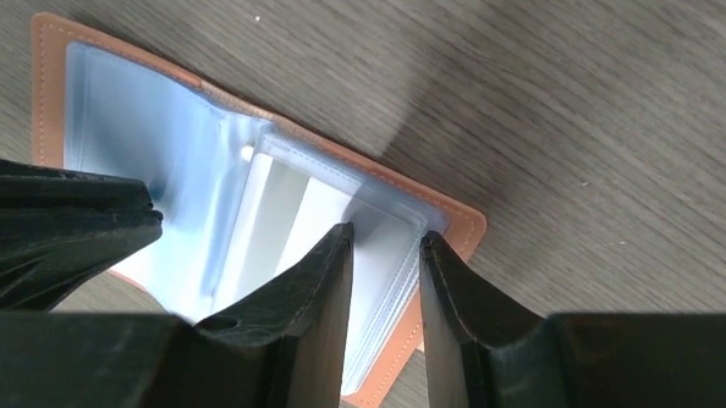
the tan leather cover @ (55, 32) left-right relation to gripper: Left
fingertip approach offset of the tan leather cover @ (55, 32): 5.5 centimeters
